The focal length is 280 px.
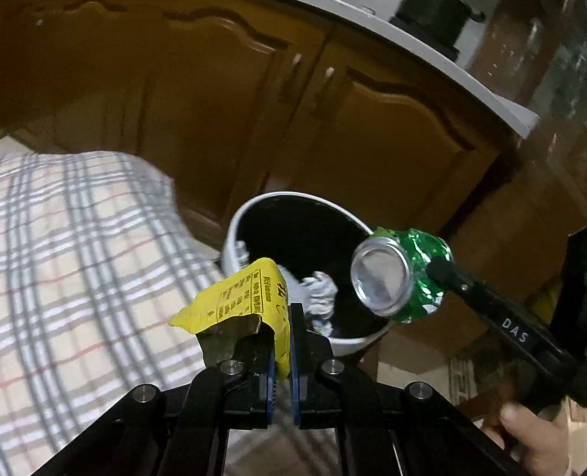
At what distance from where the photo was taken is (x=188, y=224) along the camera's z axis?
848 millimetres

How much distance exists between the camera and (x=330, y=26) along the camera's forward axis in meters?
0.439

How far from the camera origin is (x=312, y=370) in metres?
0.078

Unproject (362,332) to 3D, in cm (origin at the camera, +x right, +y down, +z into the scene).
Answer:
(7.5, 10.1, 28.9)

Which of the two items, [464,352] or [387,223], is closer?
[387,223]

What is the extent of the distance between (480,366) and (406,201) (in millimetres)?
836

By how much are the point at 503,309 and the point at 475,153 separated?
530 mm

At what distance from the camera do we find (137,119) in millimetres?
648

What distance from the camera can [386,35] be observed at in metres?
0.405

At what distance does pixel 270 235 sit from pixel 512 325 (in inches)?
11.21

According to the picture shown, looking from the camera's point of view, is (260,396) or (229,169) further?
(229,169)

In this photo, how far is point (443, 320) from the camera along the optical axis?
811mm

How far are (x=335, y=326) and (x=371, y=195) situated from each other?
378mm

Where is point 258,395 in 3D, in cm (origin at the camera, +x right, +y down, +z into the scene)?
(-0.9, 4.2, 6.8)

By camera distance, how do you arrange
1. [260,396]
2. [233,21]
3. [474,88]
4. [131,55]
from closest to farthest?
1. [260,396]
2. [474,88]
3. [233,21]
4. [131,55]

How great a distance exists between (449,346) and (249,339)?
103.6cm

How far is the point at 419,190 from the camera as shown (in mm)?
614

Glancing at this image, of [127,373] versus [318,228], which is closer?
[127,373]

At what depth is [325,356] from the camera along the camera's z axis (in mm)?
85

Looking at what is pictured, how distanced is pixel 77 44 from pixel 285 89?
67.3 centimetres

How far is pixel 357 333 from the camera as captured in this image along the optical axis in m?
0.301

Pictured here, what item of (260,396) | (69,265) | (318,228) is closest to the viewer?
(260,396)

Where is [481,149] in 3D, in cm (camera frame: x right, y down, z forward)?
(42.0, -19.6, 51.2)
